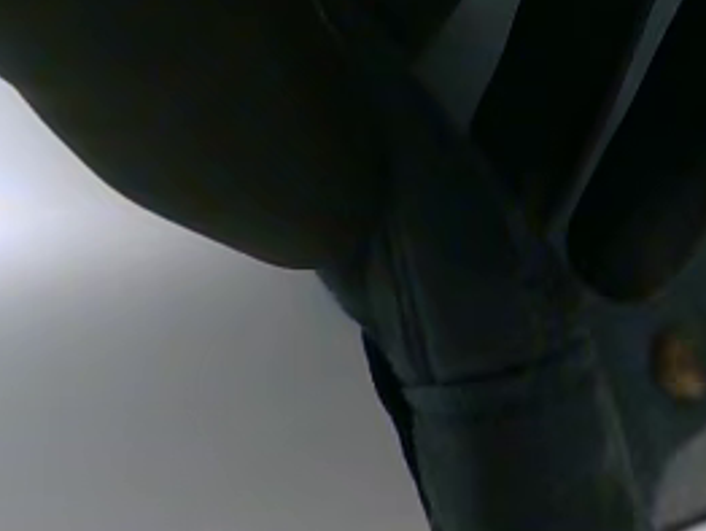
the spot at (289,526) camera depth:
22.2 cm.
distance the spot at (4,343) to the spot at (354,381):
7.2 cm.
the spot at (168,287) ↔ the spot at (405,464) distance:
6.4 cm.
depth reading for the spot at (168,287):
23.1 cm.
the spot at (4,343) depth estimate:
21.6 cm.
